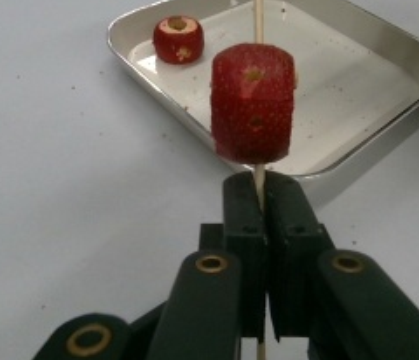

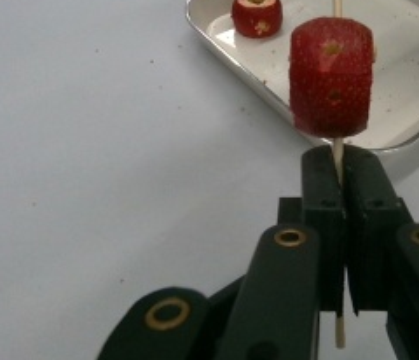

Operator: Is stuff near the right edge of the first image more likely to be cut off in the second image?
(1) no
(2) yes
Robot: 2
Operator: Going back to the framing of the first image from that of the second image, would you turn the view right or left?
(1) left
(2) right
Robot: 2
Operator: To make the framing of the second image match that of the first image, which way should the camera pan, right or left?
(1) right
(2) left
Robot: 1
